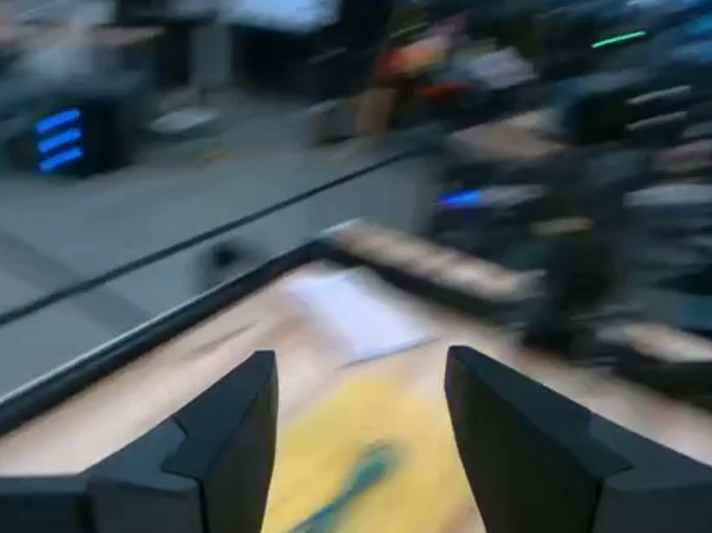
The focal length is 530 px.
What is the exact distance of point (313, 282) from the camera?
739 mm

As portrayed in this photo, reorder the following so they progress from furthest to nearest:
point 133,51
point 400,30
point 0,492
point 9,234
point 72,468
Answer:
point 400,30 → point 133,51 → point 9,234 → point 72,468 → point 0,492

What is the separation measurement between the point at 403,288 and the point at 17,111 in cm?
322.4

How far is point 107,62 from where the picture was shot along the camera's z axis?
3586 millimetres

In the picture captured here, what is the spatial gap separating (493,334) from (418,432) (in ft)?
0.784

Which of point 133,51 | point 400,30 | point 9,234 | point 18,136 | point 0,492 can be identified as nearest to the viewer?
point 0,492

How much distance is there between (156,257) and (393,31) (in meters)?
2.985

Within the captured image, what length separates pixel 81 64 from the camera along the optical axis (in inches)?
134.04

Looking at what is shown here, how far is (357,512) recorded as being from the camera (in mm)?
427

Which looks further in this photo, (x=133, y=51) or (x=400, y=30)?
(x=400, y=30)

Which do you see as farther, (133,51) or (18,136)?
(133,51)

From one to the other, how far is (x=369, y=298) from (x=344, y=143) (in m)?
4.447

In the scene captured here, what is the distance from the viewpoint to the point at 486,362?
0.098 meters

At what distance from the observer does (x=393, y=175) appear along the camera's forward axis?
4355mm

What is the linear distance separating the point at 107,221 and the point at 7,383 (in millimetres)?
1370

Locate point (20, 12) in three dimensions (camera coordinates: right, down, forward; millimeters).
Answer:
(-2105, -1599, 3172)

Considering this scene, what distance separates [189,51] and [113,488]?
4.987 m

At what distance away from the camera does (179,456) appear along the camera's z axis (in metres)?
0.061

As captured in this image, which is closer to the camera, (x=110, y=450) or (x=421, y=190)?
(x=110, y=450)

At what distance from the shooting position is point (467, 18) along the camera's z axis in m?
4.182

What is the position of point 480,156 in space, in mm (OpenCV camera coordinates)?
(455, -408, 2017)

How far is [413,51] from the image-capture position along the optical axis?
439.5cm

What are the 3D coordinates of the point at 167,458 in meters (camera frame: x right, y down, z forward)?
(-0.022, 0.023, 0.060)
